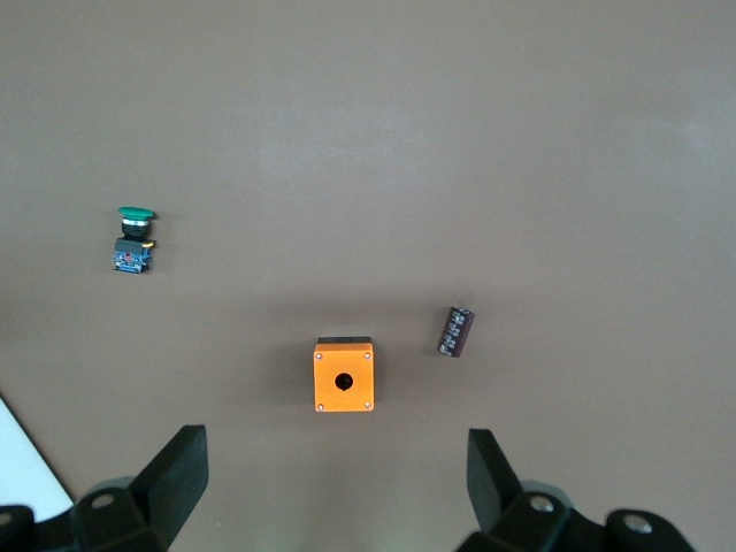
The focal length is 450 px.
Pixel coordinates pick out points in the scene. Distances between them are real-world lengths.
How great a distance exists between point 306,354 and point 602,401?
42.2 cm

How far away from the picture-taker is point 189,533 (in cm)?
63.6

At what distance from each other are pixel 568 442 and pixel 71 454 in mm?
698

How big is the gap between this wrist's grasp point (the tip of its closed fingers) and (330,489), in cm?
53.0

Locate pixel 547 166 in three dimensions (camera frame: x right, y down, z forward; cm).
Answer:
(22.8, -14.4, 57.2)

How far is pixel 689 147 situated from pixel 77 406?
88.4 centimetres

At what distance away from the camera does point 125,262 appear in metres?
0.545

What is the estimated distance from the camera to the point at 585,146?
0.569 m

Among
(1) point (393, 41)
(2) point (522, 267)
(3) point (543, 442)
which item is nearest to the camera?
(1) point (393, 41)

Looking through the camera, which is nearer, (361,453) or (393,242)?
(393,242)

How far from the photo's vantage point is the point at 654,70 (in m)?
0.557

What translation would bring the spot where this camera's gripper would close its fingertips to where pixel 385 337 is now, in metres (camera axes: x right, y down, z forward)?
(0.031, 0.021, 0.437)

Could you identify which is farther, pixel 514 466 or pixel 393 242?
pixel 514 466

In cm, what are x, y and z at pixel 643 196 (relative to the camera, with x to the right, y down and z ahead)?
(36.0, -10.8, 58.2)

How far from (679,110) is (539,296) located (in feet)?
0.965

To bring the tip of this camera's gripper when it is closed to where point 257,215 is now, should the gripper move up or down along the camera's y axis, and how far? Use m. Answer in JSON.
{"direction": "up", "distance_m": 0.139}

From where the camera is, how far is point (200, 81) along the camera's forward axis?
53.9cm

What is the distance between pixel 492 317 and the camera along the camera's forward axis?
1.975 ft

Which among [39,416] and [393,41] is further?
[39,416]

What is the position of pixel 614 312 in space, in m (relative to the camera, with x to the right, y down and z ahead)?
(0.334, 0.047, 0.606)

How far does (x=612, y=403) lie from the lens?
24.71 inches

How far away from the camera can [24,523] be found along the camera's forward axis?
106 millimetres

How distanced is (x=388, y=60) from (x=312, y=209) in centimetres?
20.6

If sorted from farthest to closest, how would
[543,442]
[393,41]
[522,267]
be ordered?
1. [543,442]
2. [522,267]
3. [393,41]

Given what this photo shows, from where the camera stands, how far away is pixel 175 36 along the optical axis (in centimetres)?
52.9

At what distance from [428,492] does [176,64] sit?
25.98 inches

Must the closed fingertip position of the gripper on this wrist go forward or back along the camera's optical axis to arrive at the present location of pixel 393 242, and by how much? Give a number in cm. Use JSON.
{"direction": "forward", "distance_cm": 41.6}
